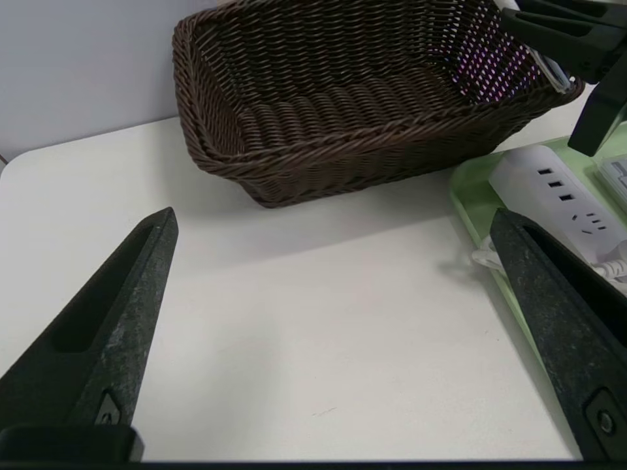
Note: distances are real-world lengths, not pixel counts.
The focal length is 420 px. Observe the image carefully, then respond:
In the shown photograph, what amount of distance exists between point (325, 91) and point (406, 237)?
19.1 cm

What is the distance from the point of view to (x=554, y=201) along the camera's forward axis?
317 mm

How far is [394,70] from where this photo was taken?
0.451m

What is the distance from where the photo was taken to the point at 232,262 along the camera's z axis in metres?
0.355

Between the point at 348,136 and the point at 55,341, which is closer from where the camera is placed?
the point at 55,341

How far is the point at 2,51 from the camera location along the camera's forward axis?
361 mm

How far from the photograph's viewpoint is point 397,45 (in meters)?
0.436

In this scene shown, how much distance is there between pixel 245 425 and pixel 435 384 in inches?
5.27

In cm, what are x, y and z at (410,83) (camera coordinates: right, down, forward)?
(10.1, -15.7, 44.0)

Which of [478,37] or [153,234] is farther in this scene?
[478,37]

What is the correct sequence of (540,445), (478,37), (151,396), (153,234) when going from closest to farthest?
(153,234), (540,445), (151,396), (478,37)

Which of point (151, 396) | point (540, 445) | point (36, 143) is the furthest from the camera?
point (36, 143)

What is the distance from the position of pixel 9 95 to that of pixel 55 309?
0.726 ft

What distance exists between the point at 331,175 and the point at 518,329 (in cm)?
18.0

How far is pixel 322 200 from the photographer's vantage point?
383mm

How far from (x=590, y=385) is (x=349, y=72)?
1.358ft

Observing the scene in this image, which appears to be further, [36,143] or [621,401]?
[36,143]

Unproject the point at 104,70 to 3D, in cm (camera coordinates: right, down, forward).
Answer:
(-20.4, -16.1, 39.9)

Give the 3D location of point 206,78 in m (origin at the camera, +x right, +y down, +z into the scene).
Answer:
(-0.098, -0.142, 0.378)

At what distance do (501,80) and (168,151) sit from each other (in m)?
0.328

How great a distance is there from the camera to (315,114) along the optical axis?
429mm

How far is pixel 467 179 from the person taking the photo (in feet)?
1.227

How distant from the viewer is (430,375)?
0.296m
